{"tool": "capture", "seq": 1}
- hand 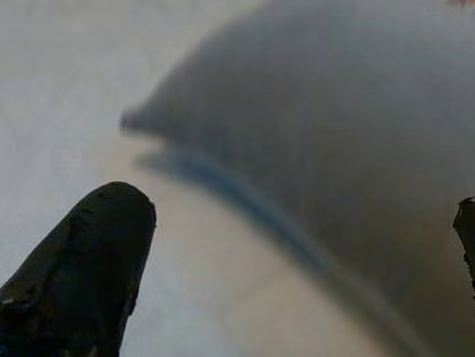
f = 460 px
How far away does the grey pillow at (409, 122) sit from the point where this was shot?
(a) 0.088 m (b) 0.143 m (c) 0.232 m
(c)
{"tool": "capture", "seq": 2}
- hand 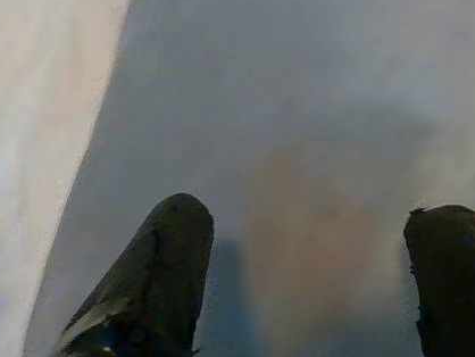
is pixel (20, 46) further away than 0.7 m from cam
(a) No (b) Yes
(a)
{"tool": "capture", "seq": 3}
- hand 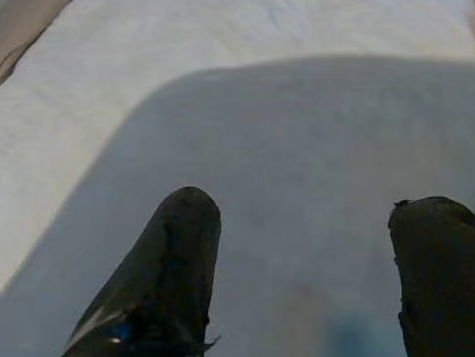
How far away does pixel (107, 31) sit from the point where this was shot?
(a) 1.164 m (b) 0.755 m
(b)
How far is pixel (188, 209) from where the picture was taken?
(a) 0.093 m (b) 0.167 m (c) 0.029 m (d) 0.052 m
(a)
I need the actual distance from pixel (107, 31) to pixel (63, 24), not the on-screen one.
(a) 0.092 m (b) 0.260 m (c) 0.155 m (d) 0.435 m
(c)
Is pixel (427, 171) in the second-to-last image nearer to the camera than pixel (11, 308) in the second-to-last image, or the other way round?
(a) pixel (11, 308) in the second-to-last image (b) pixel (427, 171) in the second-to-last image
(b)
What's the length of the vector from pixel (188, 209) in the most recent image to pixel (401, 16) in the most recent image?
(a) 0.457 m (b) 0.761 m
(a)
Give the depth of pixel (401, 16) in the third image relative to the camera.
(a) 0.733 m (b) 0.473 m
(b)
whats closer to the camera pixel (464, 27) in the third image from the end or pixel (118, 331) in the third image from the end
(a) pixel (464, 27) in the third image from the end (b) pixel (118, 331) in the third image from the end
(b)
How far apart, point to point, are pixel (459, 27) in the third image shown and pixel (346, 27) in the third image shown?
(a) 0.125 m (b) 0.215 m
(a)
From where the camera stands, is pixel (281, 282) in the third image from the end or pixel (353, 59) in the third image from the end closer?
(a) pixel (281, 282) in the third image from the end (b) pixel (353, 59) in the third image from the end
(b)
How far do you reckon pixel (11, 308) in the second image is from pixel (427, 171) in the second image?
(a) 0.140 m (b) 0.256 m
(b)
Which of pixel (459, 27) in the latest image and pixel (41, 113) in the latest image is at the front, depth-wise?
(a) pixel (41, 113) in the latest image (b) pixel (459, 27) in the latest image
(b)
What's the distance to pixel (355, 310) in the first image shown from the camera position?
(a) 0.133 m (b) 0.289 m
(b)
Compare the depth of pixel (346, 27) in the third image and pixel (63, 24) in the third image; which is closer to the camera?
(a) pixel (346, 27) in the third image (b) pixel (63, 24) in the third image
(a)
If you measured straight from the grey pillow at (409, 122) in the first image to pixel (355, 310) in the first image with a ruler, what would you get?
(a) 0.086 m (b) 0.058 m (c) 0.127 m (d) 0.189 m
(c)
